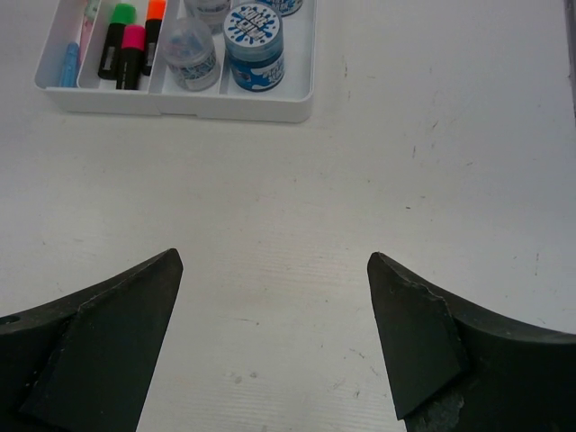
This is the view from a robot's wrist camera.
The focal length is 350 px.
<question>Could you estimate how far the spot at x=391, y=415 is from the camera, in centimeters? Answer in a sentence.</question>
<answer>The depth of the spot at x=391, y=415 is 32.5 centimeters.</answer>
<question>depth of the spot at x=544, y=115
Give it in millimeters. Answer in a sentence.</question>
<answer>The distance from the camera to the spot at x=544, y=115 is 414 millimeters.</answer>
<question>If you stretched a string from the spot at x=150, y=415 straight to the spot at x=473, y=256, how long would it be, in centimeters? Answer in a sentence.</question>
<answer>The real-world distance between the spot at x=150, y=415 and the spot at x=473, y=256 is approximately 35.8 centimeters.</answer>
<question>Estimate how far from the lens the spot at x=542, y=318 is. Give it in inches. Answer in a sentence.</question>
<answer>The spot at x=542, y=318 has a depth from the camera of 13.7 inches.</answer>
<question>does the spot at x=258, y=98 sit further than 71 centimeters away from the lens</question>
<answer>No</answer>
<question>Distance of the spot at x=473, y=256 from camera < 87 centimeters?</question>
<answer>Yes</answer>
